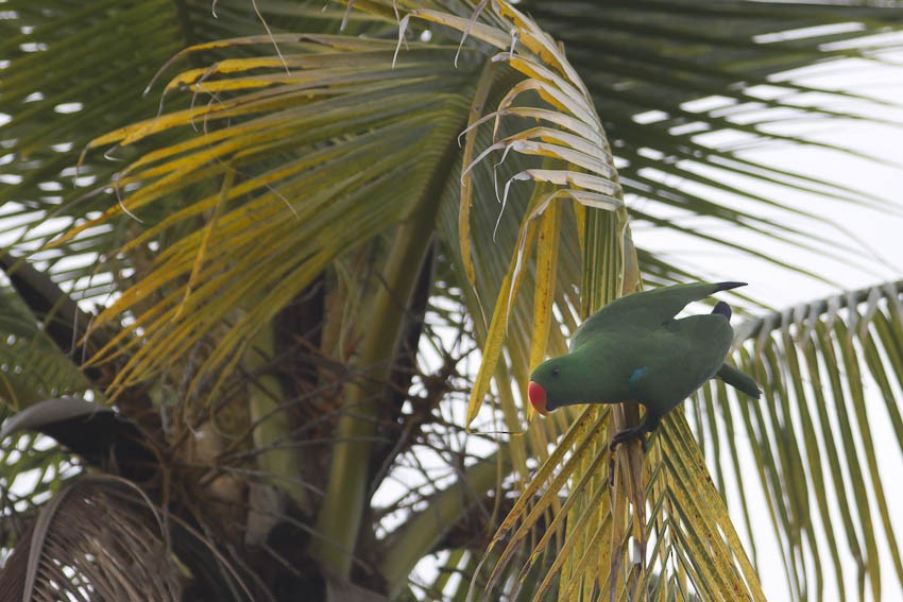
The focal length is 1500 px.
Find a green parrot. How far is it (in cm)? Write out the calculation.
Position in the image: (644, 357)
Edges: (527, 393), (731, 329)
Size in pixels = √((731 − 527)² + (393 − 329)²) = 214 px
Actual size ≈ 27.0 cm
Distance = focal length × actual size ÷ size in pixels = 1500 × 27.0 ÷ 214 = 189.3 cm
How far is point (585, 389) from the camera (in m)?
1.833
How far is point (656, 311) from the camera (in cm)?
195.1
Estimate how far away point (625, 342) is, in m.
1.889
